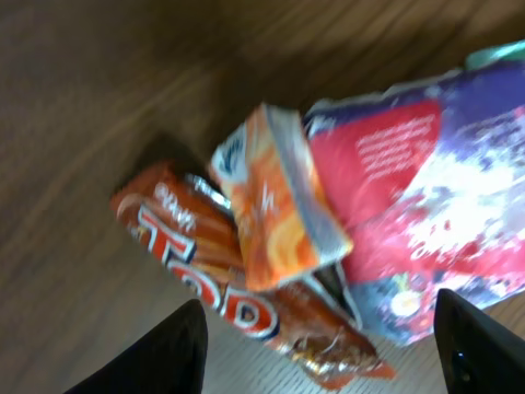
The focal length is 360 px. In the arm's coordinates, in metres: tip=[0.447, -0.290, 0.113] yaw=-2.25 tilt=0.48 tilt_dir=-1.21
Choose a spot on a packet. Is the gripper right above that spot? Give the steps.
Packet: at (294, 240)
Going straight down, the gripper lands at: (276, 274)
Error right in the picture ≈ 0.007 m
Error up in the picture ≈ 0.016 m
Picture right, in the arm's axes = (cos(yaw), sin(yaw)) = (cos(-2.25), sin(-2.25)) = (-0.628, -0.778)
Picture up, in the arm's axes = (-sin(yaw), cos(yaw)) = (0.778, -0.628)
Move = error right · picture right + error up · picture up = 0.007 · (-0.628, -0.778) + 0.016 · (0.778, -0.628) = (0.008, -0.015) m
Target = tip + move = (0.447, -0.290) + (0.008, -0.015) = (0.455, -0.305) m
Distance to move = √(0.008² + (-0.015)²) = 0.017 m
Lined up (within 0.02 m)? 0.017 < 0.02, so yes
